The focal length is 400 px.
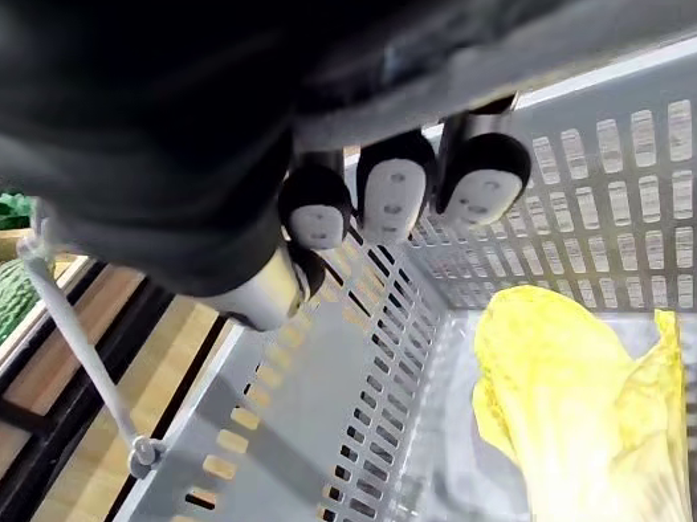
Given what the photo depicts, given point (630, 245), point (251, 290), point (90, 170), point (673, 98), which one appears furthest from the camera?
point (630, 245)

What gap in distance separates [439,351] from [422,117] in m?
0.299

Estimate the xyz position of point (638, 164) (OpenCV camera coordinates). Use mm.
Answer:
(141, -47, 209)

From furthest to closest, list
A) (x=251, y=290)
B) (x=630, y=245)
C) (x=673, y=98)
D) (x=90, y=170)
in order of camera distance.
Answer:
(x=630, y=245) → (x=673, y=98) → (x=251, y=290) → (x=90, y=170)

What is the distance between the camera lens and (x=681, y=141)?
0.197m

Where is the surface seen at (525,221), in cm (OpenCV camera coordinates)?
(11.3, -2.5, 26.9)

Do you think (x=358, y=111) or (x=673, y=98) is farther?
(x=673, y=98)

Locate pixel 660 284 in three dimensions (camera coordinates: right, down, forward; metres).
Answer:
(0.192, 0.014, 0.267)

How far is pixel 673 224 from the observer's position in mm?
234

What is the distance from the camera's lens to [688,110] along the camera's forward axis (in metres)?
0.182

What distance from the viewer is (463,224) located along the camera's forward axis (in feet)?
0.385

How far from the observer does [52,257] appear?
144mm

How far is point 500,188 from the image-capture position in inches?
3.98

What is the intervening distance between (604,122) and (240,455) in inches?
9.25

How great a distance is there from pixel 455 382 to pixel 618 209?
0.166 meters

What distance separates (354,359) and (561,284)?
156mm

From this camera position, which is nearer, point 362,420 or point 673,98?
point 673,98

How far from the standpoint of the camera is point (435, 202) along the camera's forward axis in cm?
11.5

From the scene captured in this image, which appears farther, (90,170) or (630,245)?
(630,245)

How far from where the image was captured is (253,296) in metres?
0.092

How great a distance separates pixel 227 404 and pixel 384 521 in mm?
172

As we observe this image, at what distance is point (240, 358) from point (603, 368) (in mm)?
221

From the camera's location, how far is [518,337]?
291 millimetres
